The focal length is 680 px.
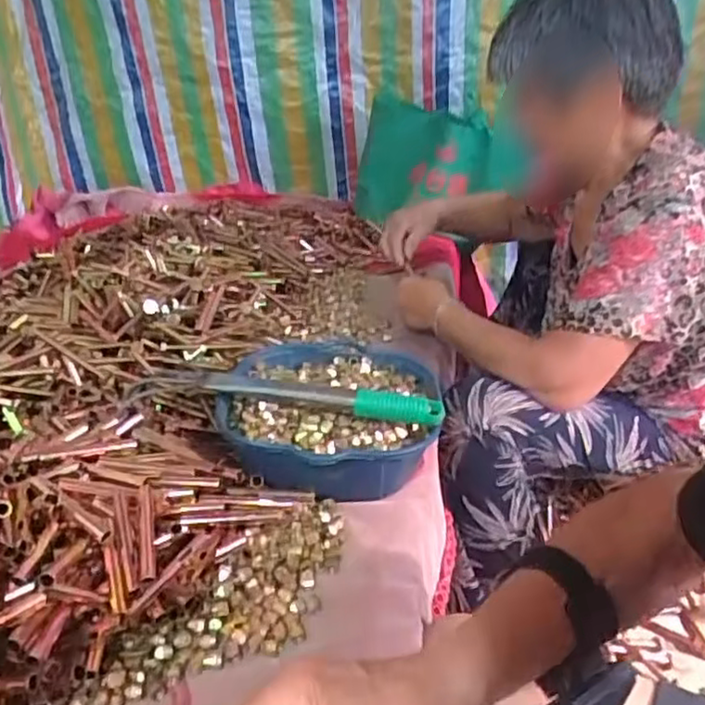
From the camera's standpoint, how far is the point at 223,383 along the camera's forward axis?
677 millimetres

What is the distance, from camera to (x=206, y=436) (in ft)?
2.24

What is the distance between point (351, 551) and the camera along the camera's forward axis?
1.983 feet

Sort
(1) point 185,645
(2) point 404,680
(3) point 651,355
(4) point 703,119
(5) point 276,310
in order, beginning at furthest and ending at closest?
(4) point 703,119, (5) point 276,310, (3) point 651,355, (1) point 185,645, (2) point 404,680

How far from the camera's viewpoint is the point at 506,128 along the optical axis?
1.32m

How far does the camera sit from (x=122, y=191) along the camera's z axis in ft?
5.00

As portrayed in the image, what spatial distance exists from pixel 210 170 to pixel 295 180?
0.20 meters

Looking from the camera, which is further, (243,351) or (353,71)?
(353,71)

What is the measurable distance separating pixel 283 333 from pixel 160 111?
72.2 cm

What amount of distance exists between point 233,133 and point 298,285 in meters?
0.55

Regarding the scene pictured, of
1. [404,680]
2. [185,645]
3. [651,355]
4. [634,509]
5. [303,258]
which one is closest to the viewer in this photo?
[404,680]

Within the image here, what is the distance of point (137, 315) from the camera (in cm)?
89.4

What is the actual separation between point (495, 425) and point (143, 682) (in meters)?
0.48

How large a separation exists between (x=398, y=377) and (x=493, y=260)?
2.966ft

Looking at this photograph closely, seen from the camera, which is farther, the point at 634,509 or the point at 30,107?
the point at 30,107

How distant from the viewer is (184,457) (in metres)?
0.64

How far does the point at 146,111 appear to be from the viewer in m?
1.47

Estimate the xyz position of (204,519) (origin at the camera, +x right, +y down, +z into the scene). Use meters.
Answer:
(-0.128, 0.144, 0.583)

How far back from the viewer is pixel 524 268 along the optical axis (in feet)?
4.65

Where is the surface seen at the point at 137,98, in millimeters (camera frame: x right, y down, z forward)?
(-464, -548, 1462)

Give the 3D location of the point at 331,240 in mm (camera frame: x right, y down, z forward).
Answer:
(-42, -226, 1368)

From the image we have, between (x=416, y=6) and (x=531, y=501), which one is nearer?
(x=531, y=501)

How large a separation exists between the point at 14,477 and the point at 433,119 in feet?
3.94
